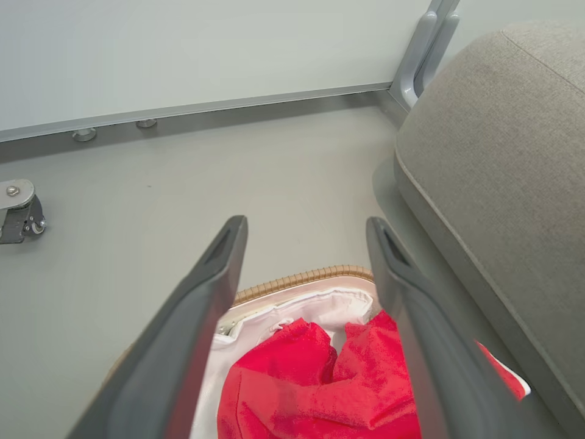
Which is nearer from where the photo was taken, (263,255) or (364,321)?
(364,321)

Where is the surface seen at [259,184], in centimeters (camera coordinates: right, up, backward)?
(-6.0, 6.5, -54.8)

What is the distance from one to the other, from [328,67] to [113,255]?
507 millimetres

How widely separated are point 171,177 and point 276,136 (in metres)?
0.228

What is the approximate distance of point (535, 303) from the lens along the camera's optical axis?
0.333 meters

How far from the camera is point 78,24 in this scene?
0.358 meters

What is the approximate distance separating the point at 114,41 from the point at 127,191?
224mm

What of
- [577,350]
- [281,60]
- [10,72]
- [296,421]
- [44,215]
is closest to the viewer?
[296,421]

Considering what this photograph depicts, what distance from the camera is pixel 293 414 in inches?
9.41

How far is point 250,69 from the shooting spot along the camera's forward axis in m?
0.512

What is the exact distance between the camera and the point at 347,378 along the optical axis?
0.257 m

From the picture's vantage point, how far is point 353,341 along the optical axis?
29.1 cm

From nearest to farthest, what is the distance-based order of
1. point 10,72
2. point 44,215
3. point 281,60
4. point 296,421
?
1. point 296,421
2. point 10,72
3. point 44,215
4. point 281,60

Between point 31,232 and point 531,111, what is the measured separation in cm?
64.3

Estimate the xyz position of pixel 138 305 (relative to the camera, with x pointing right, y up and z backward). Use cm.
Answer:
(-20.8, -11.7, -40.6)

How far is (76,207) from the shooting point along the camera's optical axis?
1.523 ft

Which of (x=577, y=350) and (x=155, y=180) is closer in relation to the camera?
(x=577, y=350)

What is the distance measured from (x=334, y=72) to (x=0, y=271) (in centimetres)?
64.2

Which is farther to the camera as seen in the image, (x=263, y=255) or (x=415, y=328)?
(x=263, y=255)

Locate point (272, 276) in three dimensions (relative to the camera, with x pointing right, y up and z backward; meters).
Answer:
(-0.030, -0.087, -0.458)

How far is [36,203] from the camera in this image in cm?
40.7

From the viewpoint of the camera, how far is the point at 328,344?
341 millimetres

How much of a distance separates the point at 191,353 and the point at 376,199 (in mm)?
548
